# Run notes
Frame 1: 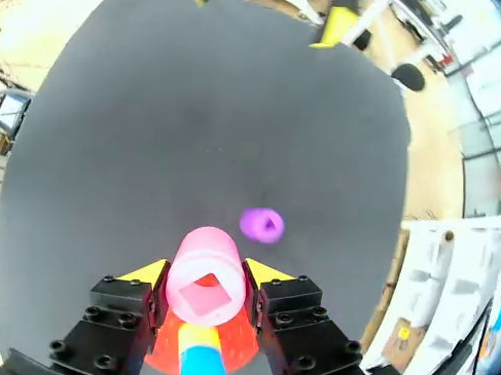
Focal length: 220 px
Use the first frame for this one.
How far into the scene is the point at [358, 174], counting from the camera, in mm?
310 mm.
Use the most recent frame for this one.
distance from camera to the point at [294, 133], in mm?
289 mm.
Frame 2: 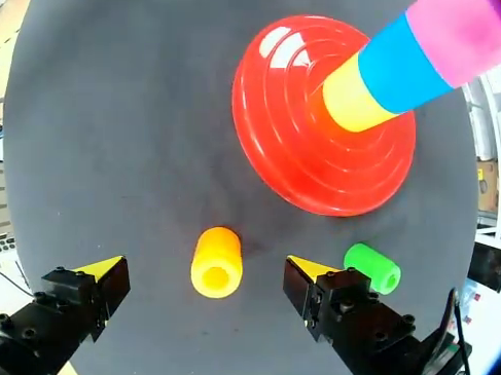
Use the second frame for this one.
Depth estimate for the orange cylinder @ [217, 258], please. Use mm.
104 mm.
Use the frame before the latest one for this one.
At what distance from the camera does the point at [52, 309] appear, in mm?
175 mm.
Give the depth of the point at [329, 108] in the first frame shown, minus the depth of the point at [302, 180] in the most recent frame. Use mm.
172 mm.
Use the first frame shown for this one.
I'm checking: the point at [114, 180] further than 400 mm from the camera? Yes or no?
No.
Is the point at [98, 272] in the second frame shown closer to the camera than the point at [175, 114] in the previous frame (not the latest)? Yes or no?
Yes.
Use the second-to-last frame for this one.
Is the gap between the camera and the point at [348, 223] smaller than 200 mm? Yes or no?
No.
